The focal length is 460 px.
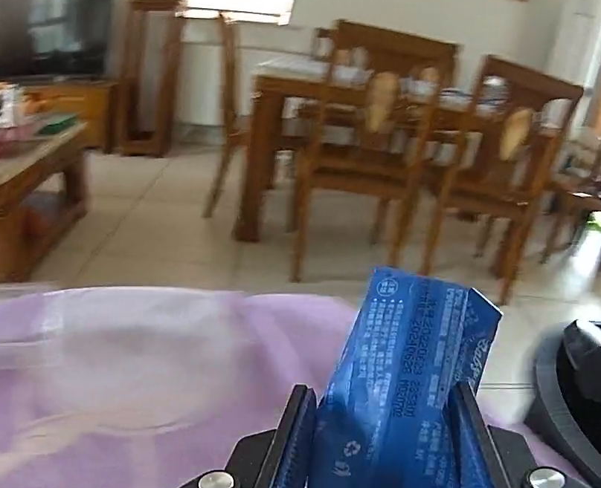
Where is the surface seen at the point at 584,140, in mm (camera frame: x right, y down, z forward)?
(2152, -861, 3030)

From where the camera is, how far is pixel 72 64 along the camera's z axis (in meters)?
3.035

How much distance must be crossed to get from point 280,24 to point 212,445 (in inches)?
139.87

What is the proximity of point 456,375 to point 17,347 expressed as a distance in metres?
0.310

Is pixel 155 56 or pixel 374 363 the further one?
pixel 155 56

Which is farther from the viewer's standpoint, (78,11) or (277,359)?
(78,11)

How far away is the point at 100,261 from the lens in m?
1.844

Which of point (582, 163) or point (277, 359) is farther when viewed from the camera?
point (582, 163)

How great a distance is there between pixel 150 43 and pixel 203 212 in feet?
5.189

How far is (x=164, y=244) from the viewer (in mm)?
2064

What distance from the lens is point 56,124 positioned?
1.813 meters

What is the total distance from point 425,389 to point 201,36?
357.2cm

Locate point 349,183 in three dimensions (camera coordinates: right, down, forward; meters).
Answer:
(0.189, -0.236, 1.785)

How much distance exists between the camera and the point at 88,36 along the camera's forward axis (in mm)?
2960

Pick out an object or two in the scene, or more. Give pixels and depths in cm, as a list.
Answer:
- blue packet (405, 420): 11.1 cm

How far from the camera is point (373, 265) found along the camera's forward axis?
2.134m

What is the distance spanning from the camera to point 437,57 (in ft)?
4.753

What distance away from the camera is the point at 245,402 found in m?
0.287
